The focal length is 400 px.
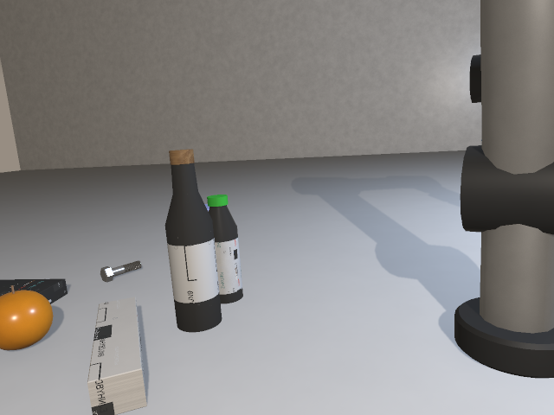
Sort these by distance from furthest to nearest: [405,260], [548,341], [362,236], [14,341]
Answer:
[362,236], [405,260], [14,341], [548,341]

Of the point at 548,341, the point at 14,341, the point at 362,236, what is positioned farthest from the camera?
the point at 362,236

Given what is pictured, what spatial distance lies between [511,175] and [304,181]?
1664 mm

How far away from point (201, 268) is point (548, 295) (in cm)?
37.5

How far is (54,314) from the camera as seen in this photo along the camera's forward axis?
1.980 feet

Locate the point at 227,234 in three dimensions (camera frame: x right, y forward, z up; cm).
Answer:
(-7.2, 58.4, -3.9)

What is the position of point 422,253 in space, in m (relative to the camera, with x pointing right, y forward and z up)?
(0.278, 0.769, -0.088)

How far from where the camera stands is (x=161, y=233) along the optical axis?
1.092m

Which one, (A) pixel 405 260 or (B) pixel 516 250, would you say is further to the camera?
(A) pixel 405 260

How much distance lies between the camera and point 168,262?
82.3cm

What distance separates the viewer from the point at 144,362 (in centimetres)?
45.4

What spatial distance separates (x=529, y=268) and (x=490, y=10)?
23.6 centimetres

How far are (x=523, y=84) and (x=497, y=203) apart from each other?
0.108 metres

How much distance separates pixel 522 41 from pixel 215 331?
445 millimetres

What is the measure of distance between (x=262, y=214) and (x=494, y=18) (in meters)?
0.956

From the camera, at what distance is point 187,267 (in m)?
0.501

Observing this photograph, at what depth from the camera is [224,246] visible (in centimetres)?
58.4

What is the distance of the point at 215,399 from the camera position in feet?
1.250

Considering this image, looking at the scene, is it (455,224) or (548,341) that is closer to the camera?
(548,341)

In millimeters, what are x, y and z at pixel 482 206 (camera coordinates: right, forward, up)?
(197, 387, 1)

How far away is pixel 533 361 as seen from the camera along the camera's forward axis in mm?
375

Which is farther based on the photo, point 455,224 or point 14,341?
point 455,224

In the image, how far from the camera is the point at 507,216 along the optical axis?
14.90 inches
